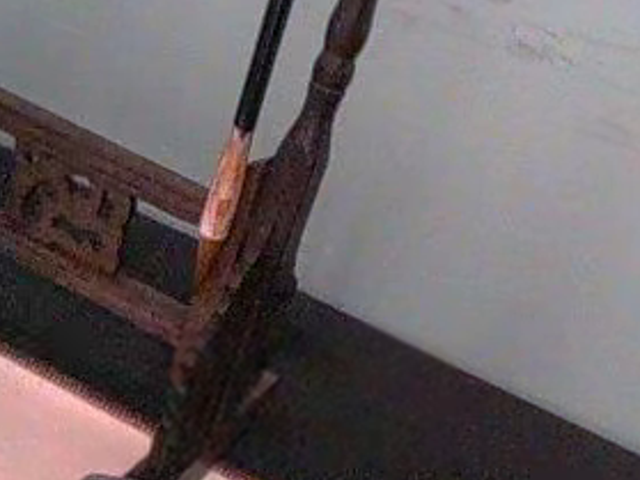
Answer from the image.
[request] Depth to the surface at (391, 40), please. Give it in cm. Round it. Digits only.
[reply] 44
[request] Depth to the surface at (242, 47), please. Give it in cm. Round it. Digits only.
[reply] 47
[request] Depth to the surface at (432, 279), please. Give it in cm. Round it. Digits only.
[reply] 47
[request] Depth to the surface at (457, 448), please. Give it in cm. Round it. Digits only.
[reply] 41
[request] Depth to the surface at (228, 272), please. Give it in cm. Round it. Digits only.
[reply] 30
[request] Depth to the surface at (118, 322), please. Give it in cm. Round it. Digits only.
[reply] 41
